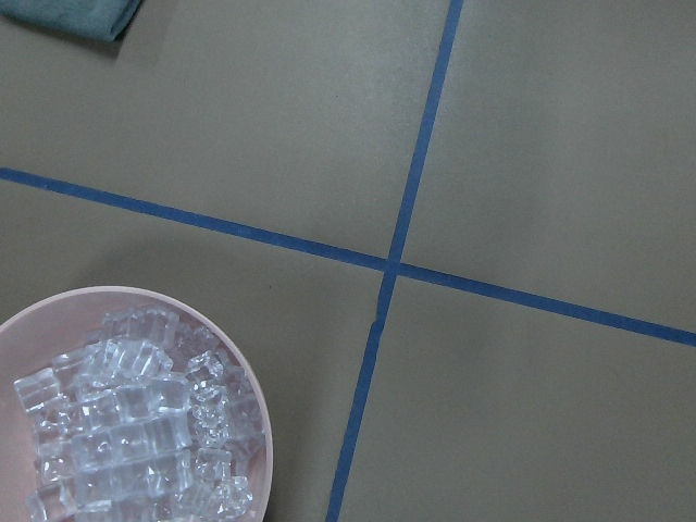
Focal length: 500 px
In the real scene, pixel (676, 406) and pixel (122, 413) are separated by 0.400 metres, point to point.
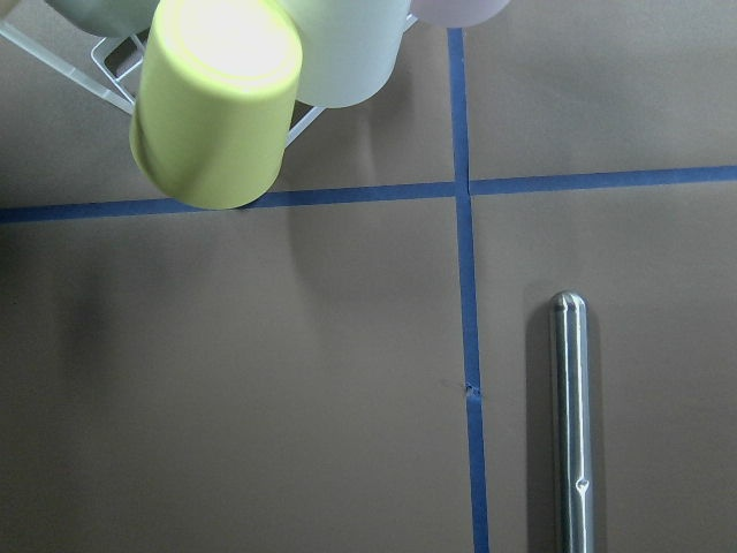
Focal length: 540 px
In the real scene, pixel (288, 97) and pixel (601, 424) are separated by 0.283 metres, point to point.
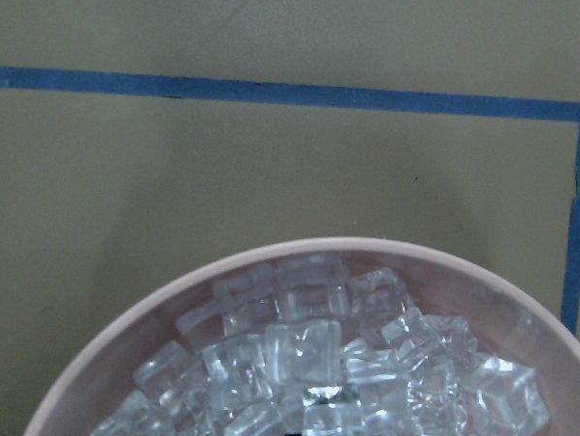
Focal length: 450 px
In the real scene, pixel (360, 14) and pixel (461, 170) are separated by 0.093 metres, point to point.
